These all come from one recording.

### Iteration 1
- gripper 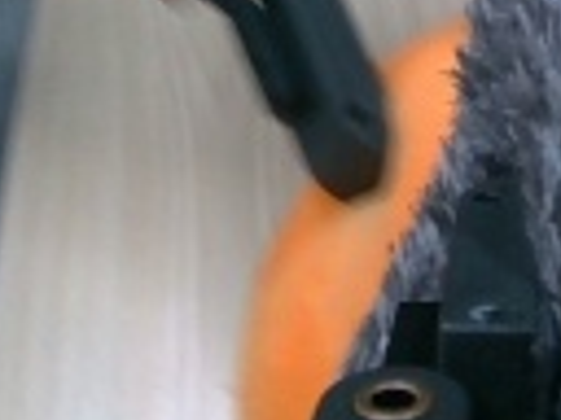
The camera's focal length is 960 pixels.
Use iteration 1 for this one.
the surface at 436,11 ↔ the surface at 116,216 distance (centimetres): 13.9

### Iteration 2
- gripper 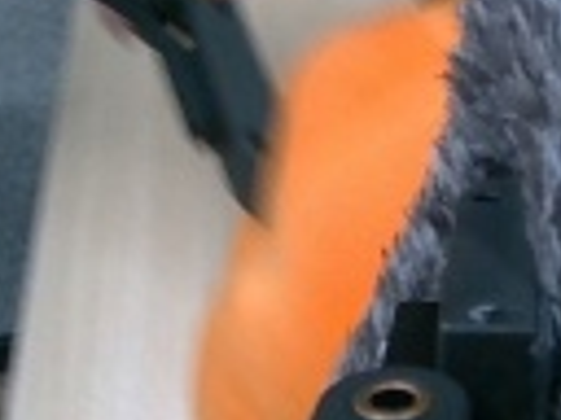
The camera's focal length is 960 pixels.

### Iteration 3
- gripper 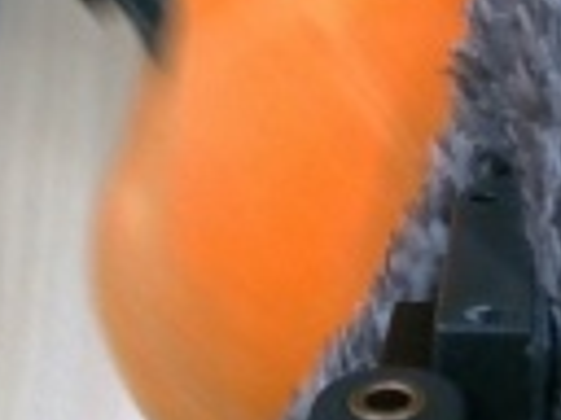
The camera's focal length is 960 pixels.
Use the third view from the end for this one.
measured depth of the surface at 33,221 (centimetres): 31.9
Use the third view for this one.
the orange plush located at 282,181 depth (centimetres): 13.3
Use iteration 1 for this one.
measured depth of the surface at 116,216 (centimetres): 31.5
